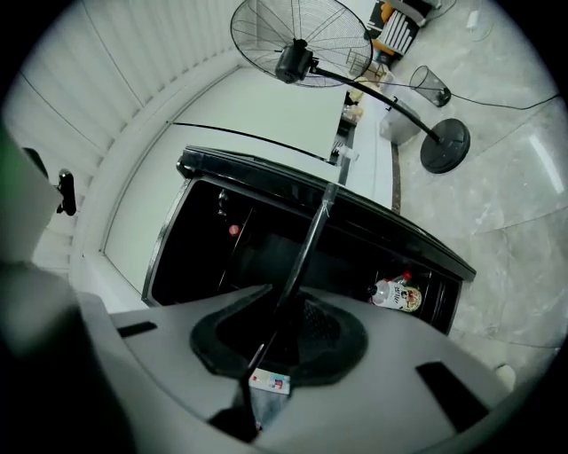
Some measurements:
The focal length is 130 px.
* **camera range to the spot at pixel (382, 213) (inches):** 9
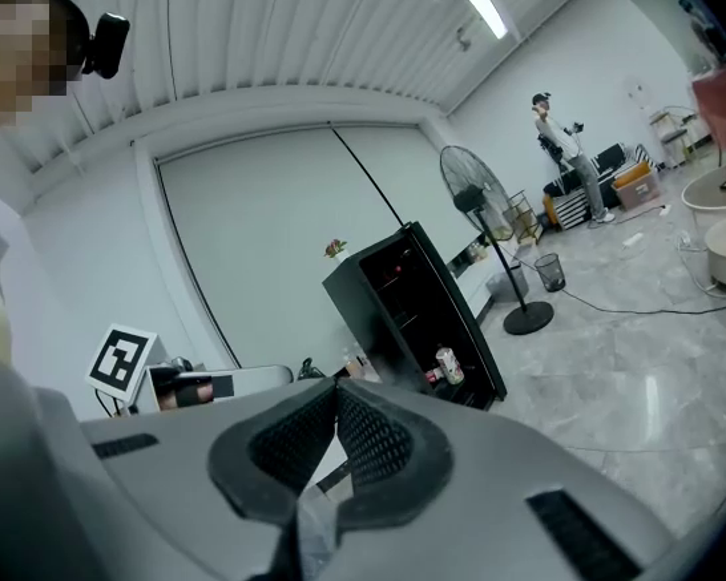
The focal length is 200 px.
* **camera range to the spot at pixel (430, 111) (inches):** 104
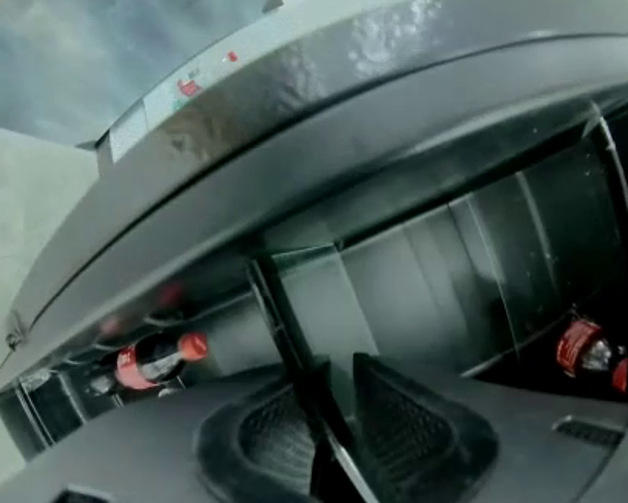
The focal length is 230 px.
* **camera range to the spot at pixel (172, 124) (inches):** 2
